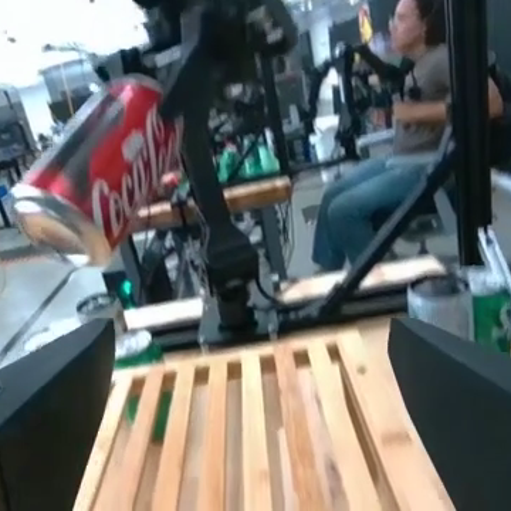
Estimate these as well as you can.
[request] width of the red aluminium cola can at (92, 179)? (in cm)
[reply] 6.2
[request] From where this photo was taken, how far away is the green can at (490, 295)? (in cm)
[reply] 47.9
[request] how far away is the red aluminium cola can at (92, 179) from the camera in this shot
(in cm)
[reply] 25.2
